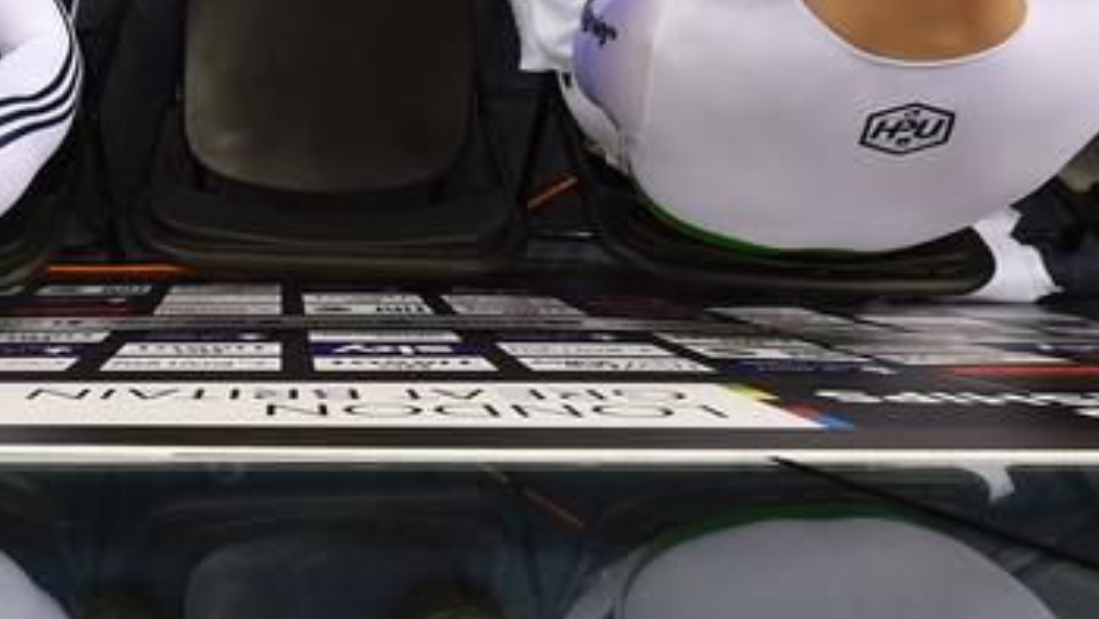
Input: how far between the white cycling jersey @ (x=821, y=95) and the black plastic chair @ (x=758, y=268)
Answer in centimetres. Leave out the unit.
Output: 24
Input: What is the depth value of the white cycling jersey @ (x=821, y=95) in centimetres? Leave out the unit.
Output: 93
